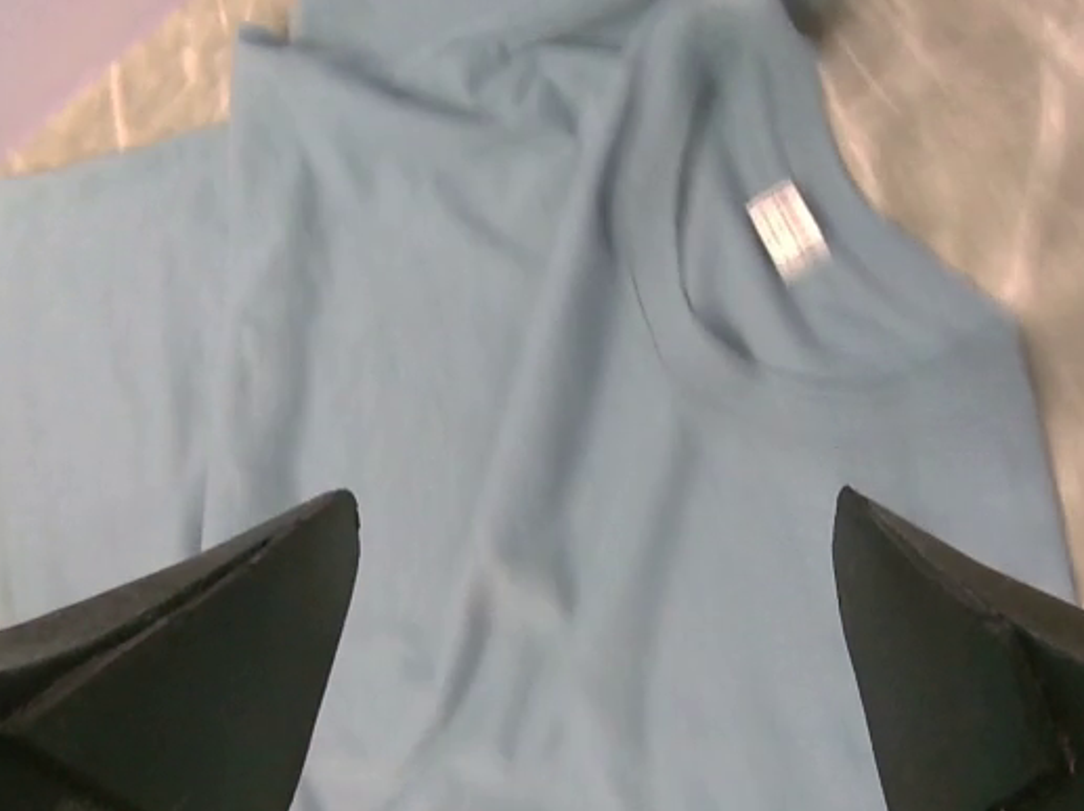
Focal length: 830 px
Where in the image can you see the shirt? column 562, row 395
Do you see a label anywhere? yep
